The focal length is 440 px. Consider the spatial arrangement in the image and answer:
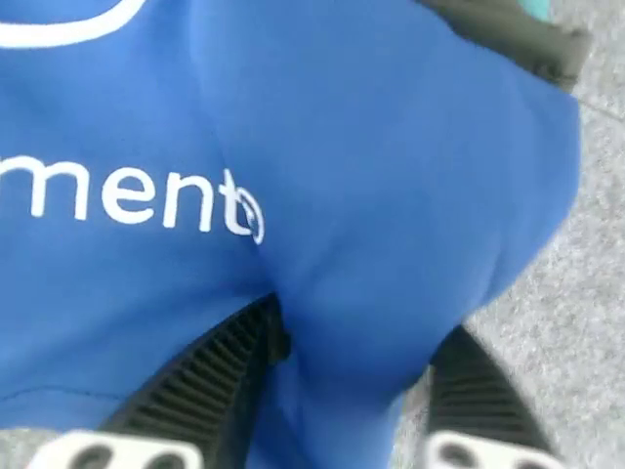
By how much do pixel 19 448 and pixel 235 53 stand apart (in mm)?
216

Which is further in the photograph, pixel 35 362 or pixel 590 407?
pixel 590 407

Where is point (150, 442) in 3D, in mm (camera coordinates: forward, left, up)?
(74, 28, -35)

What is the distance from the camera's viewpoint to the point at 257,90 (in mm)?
118

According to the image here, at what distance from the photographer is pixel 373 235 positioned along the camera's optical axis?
11.8 centimetres

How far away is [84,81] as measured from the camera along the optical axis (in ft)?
0.40

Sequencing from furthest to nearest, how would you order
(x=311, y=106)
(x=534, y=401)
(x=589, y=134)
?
(x=534, y=401), (x=589, y=134), (x=311, y=106)

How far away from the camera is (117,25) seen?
4.71 inches

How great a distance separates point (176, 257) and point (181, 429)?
0.06m

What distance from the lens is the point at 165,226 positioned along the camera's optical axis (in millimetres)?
129

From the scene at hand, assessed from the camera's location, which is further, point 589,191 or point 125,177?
point 589,191

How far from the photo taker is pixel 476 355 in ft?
0.35

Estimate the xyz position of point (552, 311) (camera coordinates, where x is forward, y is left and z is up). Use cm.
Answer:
(20.3, -10.6, -3.5)

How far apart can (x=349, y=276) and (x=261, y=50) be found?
64 millimetres

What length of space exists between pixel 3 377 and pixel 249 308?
77 mm

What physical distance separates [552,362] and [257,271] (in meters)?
0.16

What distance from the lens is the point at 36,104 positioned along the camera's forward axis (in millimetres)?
120

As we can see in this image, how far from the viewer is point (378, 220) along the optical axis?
4.65 inches

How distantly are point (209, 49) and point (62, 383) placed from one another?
0.11 metres

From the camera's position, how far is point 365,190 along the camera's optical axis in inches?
4.63

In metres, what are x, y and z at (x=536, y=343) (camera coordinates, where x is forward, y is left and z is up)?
(0.207, -0.101, -0.051)

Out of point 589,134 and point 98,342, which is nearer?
point 98,342

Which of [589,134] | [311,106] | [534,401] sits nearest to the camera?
[311,106]
